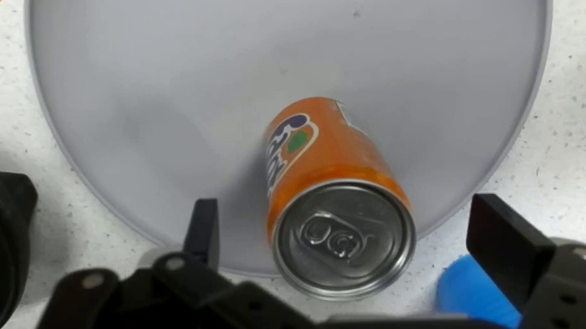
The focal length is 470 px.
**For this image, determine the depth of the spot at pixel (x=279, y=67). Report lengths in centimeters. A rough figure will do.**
26 cm.

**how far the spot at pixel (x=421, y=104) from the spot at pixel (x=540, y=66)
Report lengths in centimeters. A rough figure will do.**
6 cm.

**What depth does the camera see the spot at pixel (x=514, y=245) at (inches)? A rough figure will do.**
5 in.

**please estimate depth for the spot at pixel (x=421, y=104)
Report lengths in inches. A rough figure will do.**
10 in.

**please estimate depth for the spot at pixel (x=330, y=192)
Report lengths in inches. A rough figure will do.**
7 in.

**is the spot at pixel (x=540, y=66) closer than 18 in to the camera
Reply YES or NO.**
YES.

